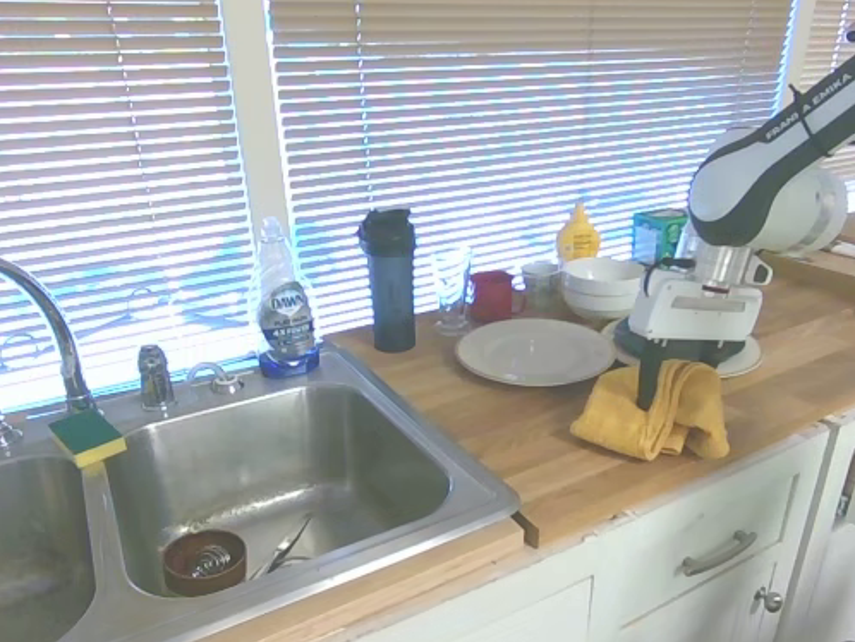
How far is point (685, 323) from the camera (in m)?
0.838
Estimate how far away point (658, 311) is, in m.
0.808
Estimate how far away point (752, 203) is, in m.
0.661
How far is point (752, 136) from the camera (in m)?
0.662
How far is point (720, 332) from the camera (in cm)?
87.3
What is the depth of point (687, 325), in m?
0.840
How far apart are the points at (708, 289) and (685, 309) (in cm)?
3.6
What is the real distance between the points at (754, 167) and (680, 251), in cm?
18.8
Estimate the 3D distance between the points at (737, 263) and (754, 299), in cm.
9.8
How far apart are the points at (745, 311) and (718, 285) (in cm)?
8.7
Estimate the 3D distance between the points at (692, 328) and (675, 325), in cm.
3.2
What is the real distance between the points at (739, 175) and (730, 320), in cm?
25.8
